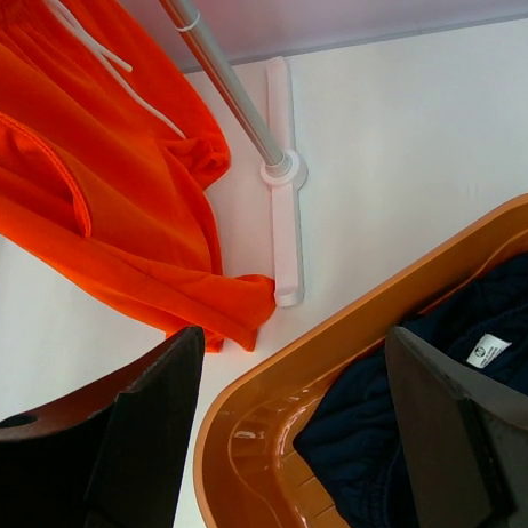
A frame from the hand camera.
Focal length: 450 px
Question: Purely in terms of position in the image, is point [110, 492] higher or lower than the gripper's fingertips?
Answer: Lower

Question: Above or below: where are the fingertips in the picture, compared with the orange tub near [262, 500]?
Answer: Above

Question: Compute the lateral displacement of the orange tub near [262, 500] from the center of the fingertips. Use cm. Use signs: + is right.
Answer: -3.0

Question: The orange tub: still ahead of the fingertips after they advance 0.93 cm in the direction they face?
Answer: Yep

